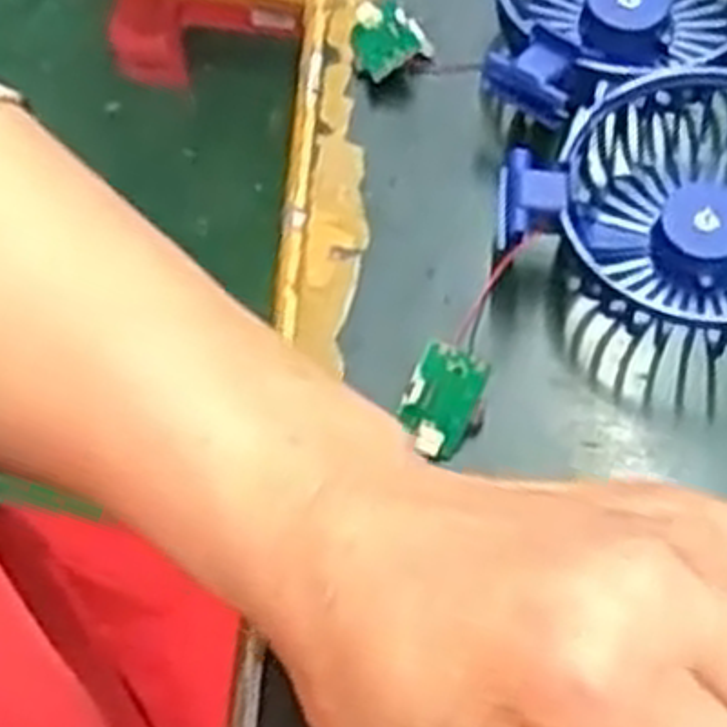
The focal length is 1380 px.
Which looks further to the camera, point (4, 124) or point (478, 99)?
point (478, 99)

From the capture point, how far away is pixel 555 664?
0.25 meters

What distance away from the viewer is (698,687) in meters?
0.25

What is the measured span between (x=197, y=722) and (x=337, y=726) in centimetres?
20.1

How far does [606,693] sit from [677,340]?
6.98 inches

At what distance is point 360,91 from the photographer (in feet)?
1.51

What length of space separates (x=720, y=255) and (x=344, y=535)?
17.1cm

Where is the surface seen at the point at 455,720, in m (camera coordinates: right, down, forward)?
(0.017, 0.067, 0.258)

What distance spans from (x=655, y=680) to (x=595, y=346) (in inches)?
7.66

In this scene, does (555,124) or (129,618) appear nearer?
(555,124)

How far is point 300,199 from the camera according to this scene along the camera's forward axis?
441 millimetres

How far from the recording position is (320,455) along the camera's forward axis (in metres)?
0.30

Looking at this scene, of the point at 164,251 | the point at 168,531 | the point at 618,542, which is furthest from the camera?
the point at 164,251

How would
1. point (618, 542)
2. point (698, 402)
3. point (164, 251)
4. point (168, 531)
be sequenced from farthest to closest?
1. point (698, 402)
2. point (164, 251)
3. point (168, 531)
4. point (618, 542)

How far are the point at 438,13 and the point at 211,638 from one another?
230mm

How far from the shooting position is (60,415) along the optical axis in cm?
31.6

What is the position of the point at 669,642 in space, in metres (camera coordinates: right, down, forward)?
(0.056, 0.051, 0.250)

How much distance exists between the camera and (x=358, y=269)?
1.409 ft

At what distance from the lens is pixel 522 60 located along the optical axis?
421 millimetres

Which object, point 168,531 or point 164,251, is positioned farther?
point 164,251

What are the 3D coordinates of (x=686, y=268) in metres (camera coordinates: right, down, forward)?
(0.096, -0.028, 0.403)

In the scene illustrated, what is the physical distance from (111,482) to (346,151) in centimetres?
17.4

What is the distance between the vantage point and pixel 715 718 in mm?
248
